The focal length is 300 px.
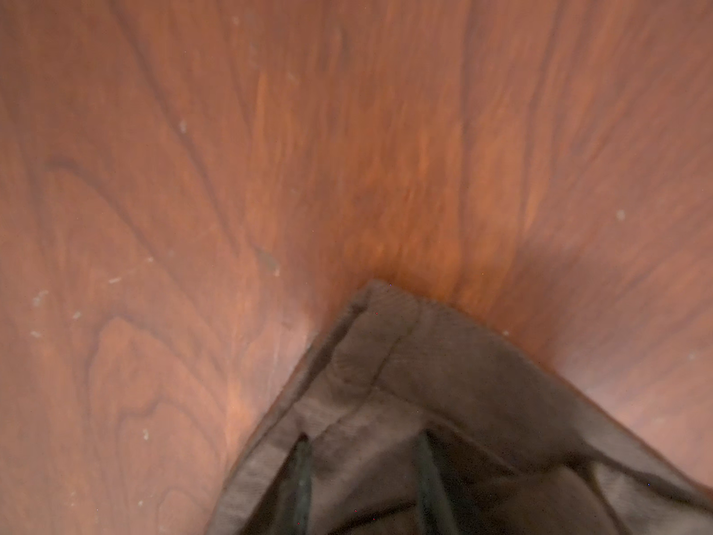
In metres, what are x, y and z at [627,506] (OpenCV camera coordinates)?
(0.074, 0.061, 0.078)

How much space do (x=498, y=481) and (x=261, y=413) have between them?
73mm

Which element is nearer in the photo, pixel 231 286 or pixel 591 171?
pixel 591 171

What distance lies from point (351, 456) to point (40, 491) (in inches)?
6.17

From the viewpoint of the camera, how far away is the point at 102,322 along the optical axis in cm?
9.4

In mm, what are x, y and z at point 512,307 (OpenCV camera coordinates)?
(38, 9, 71)

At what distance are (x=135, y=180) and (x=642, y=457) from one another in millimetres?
148

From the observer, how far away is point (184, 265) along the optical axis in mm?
82

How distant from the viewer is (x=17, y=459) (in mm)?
130

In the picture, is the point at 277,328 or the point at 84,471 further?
the point at 84,471

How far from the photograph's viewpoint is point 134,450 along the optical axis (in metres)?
0.116

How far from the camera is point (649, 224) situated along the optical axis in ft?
0.198

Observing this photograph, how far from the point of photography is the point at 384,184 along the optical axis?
0.215ft

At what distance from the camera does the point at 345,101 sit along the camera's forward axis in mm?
61

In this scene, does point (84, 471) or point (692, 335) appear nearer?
point (692, 335)

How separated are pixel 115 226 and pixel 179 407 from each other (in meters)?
0.059

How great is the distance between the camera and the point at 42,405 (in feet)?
0.374
